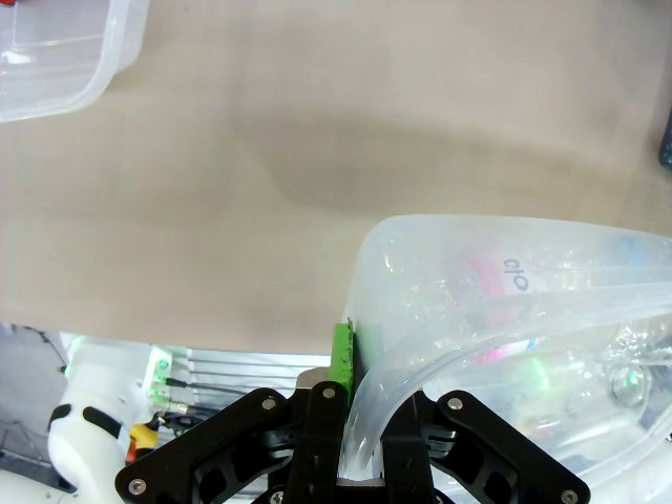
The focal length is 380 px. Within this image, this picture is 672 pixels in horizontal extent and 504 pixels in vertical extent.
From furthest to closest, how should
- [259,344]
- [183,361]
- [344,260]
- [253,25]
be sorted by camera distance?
[183,361]
[259,344]
[344,260]
[253,25]

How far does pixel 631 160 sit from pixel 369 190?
322mm

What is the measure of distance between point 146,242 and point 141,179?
0.205 feet

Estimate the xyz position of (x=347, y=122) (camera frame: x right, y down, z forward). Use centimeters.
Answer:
(0.9, -10.9, 29.5)

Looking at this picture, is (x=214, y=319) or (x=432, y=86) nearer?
(x=432, y=86)

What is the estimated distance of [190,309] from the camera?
0.371 metres

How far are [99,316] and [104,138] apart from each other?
0.660ft

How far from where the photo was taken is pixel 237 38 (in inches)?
9.84

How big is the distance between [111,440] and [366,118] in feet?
1.555

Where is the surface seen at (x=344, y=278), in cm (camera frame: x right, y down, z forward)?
(0.9, 2.1, 37.3)

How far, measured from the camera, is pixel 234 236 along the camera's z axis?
0.335 meters

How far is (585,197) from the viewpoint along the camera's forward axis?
1.177 feet

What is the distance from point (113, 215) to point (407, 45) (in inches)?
11.61

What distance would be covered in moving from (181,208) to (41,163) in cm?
15.0

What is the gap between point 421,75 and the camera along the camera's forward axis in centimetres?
28.0

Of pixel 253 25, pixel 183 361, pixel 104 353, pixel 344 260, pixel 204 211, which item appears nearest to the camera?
pixel 253 25

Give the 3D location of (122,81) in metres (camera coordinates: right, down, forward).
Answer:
(-0.173, -0.142, 0.251)

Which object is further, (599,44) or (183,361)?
(183,361)

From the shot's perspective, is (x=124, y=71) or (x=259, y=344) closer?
(x=124, y=71)

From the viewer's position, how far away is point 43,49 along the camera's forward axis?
0.718 feet

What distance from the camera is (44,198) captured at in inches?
11.29

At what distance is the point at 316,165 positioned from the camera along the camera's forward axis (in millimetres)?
311

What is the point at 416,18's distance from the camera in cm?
25.6
